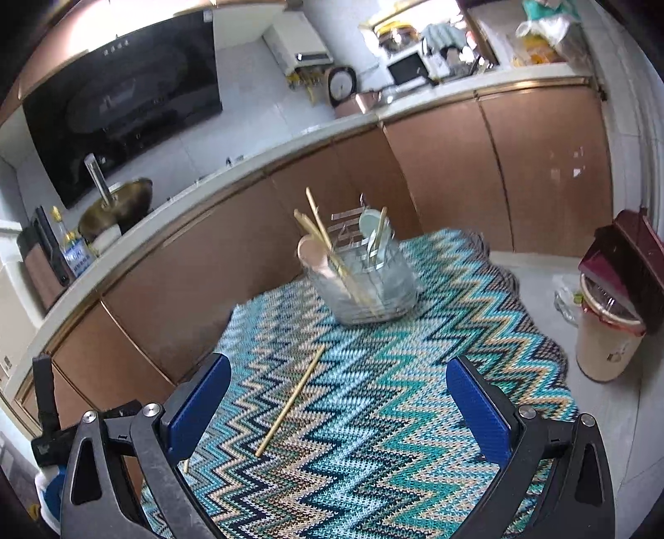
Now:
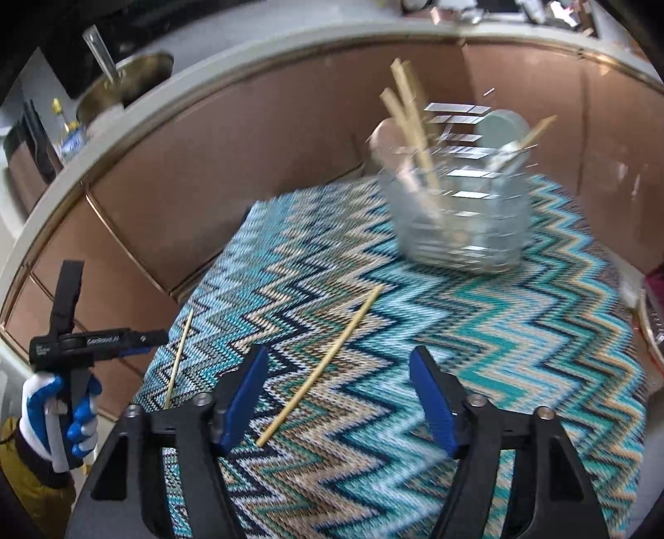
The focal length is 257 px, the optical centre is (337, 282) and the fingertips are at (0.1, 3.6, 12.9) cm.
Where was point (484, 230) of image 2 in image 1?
[379, 290]
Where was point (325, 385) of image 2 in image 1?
[295, 437]
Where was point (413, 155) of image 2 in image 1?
[327, 254]
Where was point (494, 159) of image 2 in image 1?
[369, 243]
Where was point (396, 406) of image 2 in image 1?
[340, 441]
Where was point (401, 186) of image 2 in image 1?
[324, 277]
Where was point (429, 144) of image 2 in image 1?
[332, 245]
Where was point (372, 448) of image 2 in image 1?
[328, 471]
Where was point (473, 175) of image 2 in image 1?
[360, 258]
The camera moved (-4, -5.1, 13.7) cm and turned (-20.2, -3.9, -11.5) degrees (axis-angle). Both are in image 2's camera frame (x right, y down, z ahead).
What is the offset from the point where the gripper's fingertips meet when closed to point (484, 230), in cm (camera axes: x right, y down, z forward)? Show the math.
Same point in image 1: (379, 290)
Lens distortion: too large to triangulate
Depth ≈ 20.1 cm
Right of the camera ≈ 13.3 cm
Down from the camera ≈ -4.7 cm
From the fingertips = (right, down, depth) - fingertips = (13.3, -4.7, 20.1) - (0.1, 3.6, 12.9) = (13.2, -8.3, 7.2) cm
Is that point where the fingertips would close? no
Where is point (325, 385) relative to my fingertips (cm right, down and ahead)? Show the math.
Same point in image 1: (295, 437)
Lens distortion: too large to triangulate
Depth ≈ 22.1 cm
Right of the camera ≈ -1.1 cm
Down from the camera ≈ 9.4 cm
From the fingertips = (right, down, depth) - fingertips = (-1.1, 9.4, 22.1) - (0.1, 3.6, 12.9) = (-1.2, 5.8, 9.2) cm
Is that point where the fingertips would close? no
